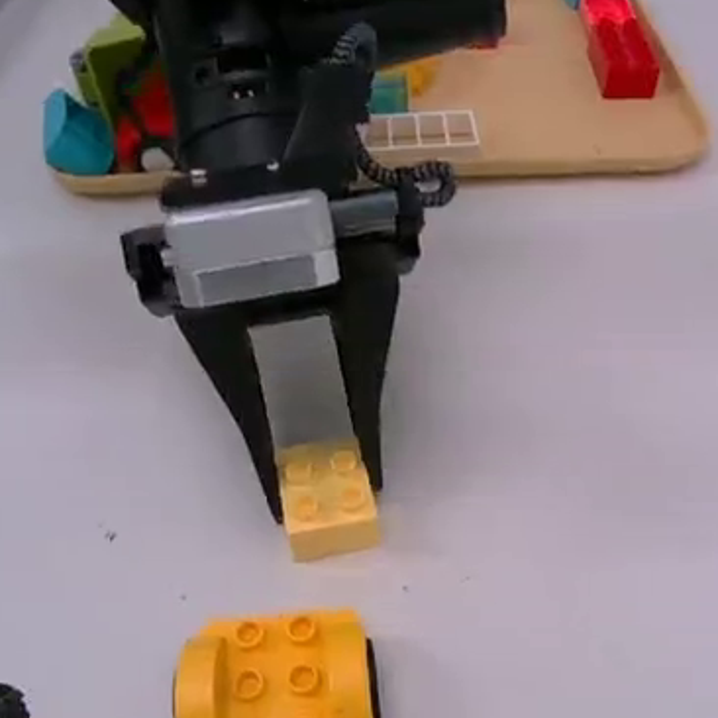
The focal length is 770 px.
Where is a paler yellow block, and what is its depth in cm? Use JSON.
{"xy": [324, 483], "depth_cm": 27.9}
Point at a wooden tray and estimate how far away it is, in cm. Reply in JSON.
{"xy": [542, 114], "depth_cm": 46.7}
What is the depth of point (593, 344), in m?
0.344
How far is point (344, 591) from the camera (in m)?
0.270
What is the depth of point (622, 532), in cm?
28.1
